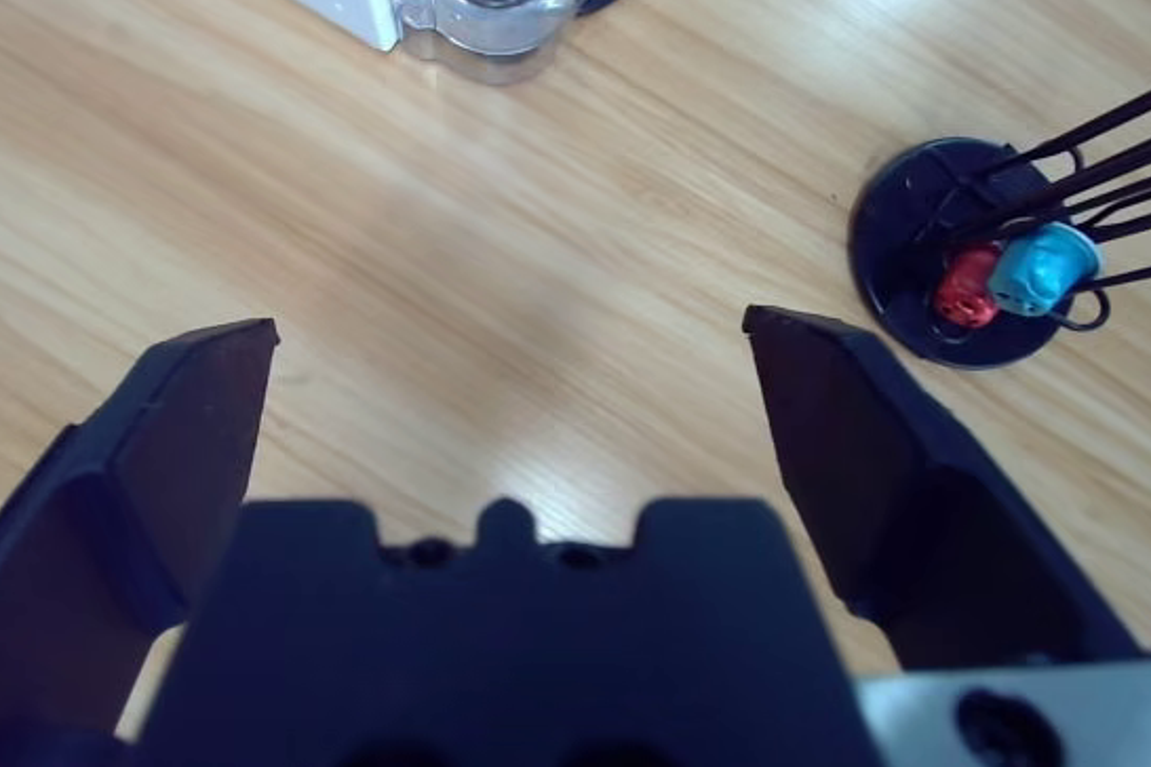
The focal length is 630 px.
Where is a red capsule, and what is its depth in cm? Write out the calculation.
Location: (966, 289)
Edge pixels: (965, 327), (968, 247)
Span in the image = sqrt((968 - 965)^2 + (327 - 247)^2) = 80 px
Actual span: about 3.4 cm
Depth = focal length * actual span / span in the image = 630 * 3.4 / 80 = 26.8 cm
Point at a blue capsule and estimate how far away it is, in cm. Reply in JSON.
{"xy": [1040, 262], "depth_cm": 22.3}
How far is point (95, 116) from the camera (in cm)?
28.9
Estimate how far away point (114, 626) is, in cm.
7.7
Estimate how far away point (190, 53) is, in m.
0.294
